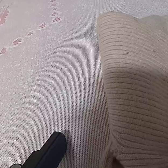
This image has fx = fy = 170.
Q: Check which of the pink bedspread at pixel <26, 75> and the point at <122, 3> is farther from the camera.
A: the point at <122, 3>
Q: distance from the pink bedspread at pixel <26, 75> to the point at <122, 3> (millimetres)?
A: about 184 mm
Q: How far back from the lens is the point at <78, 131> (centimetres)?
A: about 12.3 cm
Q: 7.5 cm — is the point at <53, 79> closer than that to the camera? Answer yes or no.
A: no
